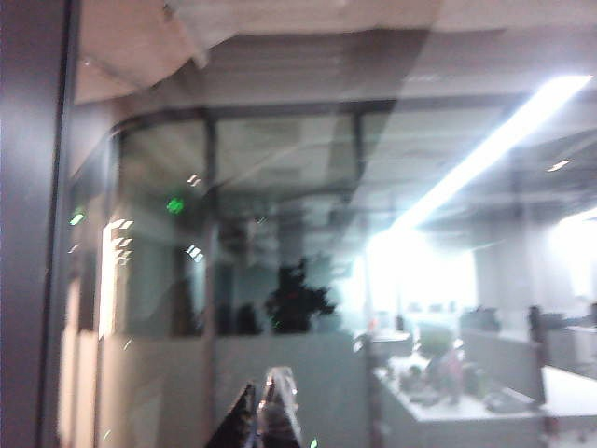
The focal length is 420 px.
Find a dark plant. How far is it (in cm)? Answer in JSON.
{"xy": [296, 301], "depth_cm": 264.9}
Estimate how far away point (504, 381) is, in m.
2.399
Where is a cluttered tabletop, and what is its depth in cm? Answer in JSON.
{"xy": [448, 392], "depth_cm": 242.2}
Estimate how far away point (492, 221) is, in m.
2.602
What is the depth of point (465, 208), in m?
2.637
